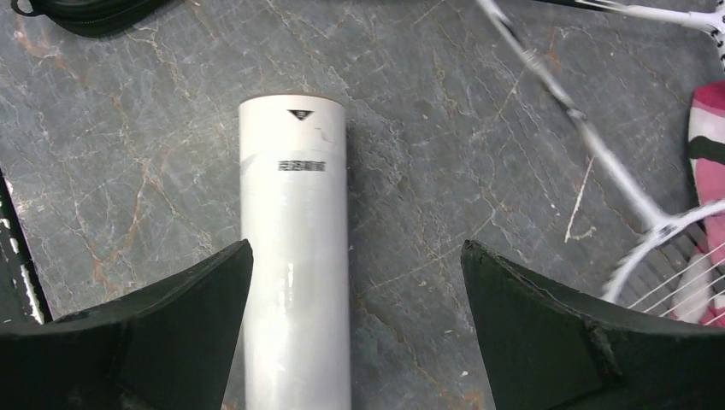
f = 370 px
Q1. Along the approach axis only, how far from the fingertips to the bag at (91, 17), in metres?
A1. Approximately 0.18 metres

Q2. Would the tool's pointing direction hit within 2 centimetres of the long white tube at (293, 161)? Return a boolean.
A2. False

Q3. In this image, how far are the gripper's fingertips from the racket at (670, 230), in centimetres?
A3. Approximately 26 centimetres

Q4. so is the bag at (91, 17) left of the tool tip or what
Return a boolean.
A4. True

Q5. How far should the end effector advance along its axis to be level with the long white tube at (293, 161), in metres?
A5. Approximately 0.06 metres

